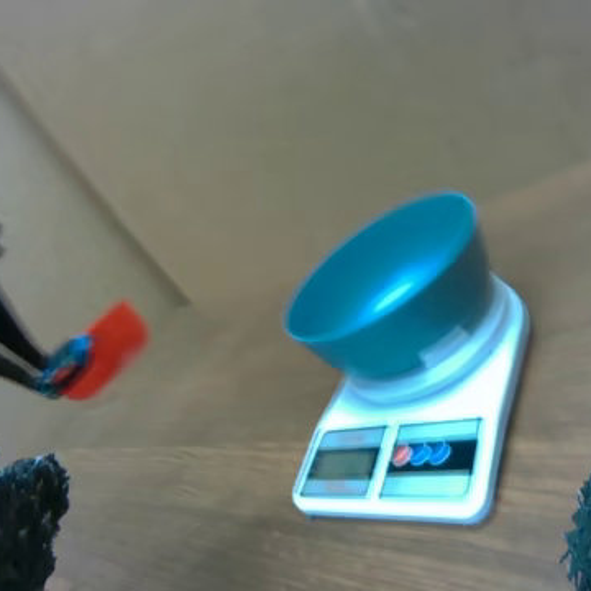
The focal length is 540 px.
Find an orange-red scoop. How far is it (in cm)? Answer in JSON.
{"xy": [119, 330], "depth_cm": 29.9}
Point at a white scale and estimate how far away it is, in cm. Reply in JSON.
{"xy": [409, 435], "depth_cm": 35.9}
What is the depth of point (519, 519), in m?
0.286
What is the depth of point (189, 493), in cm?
51.7
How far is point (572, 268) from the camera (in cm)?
43.4
